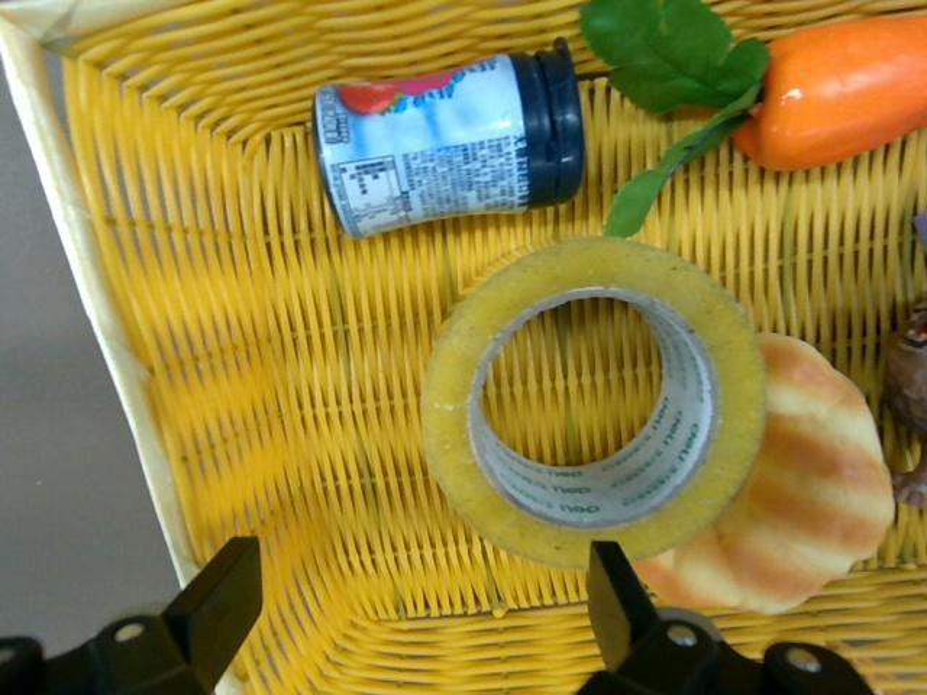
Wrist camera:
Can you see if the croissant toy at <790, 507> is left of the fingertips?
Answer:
nope
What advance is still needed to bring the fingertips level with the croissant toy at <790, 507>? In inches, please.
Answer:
1.7 inches
